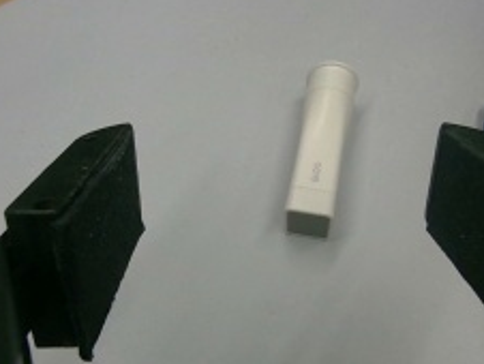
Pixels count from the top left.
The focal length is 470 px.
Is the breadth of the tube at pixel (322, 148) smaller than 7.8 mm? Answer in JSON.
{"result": false}

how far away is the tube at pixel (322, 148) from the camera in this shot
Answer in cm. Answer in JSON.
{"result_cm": 20.2}

